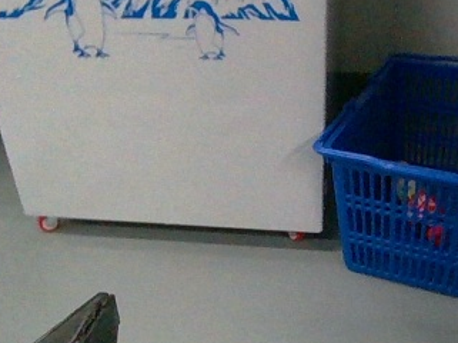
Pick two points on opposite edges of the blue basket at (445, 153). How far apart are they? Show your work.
Actual size ≈ 41.4 cm
Opposite edges: (417, 286), (455, 59)
Size in the image = √((455 - 417)² + (286 - 59)²) = 230 px
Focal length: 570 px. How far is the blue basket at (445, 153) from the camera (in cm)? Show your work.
Distance = focal length · actual size / size in the image = 570 · 41.4 / 230 = 102.6 cm
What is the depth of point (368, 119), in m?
0.991
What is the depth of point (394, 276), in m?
0.962
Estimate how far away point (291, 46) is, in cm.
84.1
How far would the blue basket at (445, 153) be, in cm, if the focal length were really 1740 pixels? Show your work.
Distance = focal length · actual size / size in the image = 1740 · 41.4 / 230 = 313.2 cm
